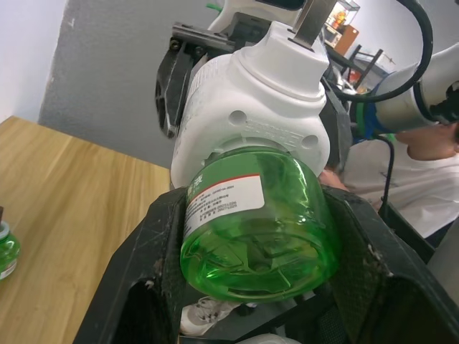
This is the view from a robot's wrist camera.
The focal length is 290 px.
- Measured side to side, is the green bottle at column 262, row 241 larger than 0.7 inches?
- yes
